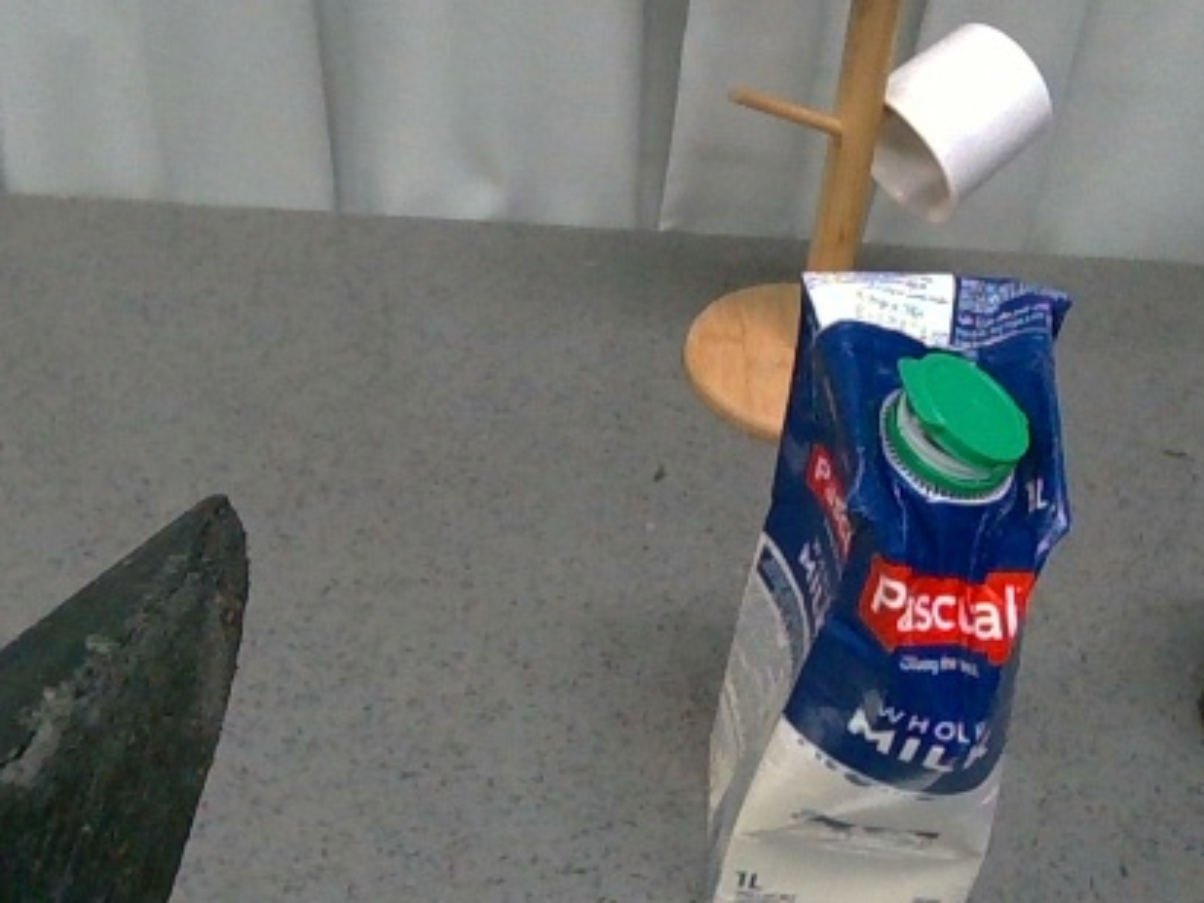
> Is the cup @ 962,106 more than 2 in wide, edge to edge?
yes
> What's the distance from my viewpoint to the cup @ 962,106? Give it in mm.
roughly 510 mm
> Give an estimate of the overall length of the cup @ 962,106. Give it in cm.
roughly 8.9 cm
